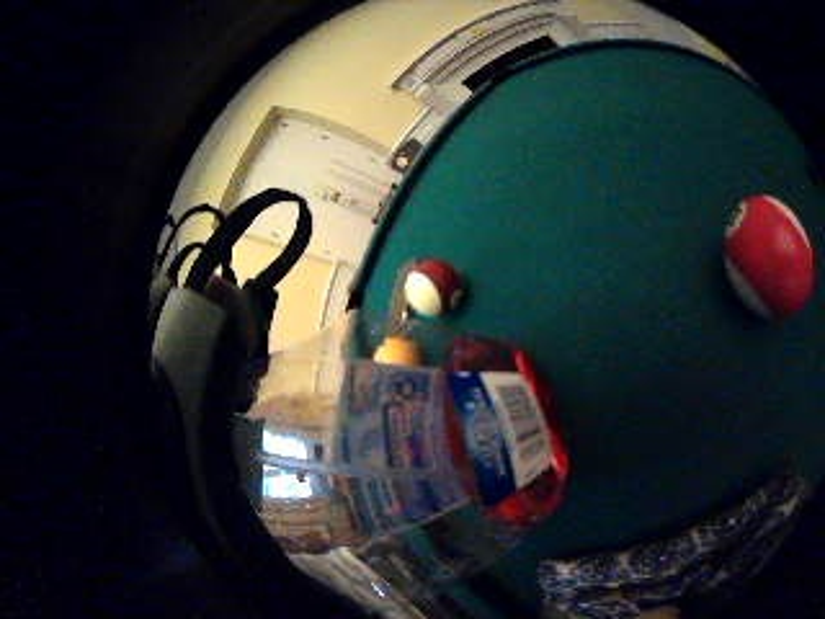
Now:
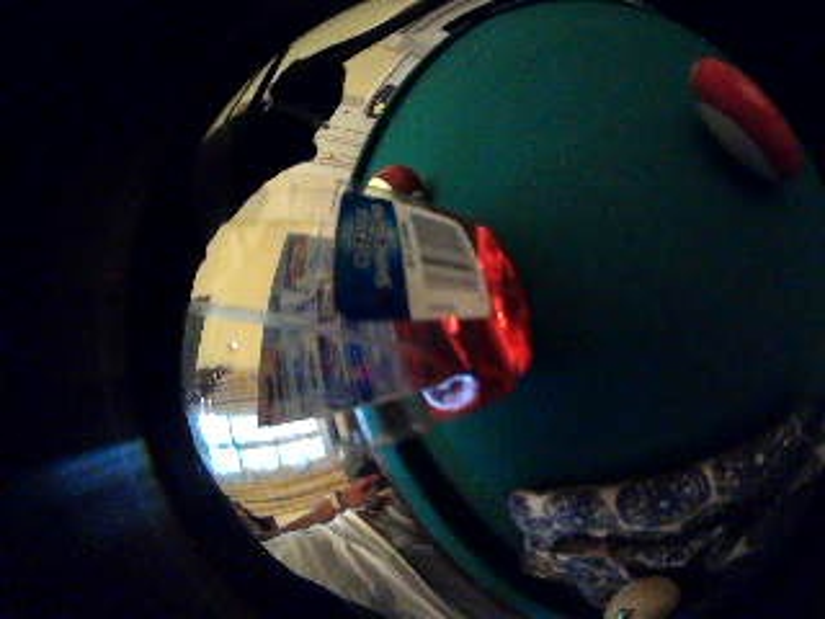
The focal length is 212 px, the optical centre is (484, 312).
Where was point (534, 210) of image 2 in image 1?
[575, 337]
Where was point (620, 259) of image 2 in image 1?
[644, 389]
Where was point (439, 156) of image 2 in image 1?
[474, 249]
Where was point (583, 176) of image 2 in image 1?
[622, 312]
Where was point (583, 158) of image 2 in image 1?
[623, 292]
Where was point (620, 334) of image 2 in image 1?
[638, 445]
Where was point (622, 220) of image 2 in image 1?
[650, 357]
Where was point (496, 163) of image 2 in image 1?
[537, 278]
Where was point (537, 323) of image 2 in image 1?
[570, 435]
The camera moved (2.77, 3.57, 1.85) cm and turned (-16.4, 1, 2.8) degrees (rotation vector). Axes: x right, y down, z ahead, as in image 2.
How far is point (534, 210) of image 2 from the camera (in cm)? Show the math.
Match in image 1: (575, 337)
Lens distortion: too large to triangulate
Depth by eye ≈ 11.2 cm
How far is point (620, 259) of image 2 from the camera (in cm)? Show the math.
Match in image 1: (644, 389)
Lens distortion: too large to triangulate
Depth by eye ≈ 8.1 cm
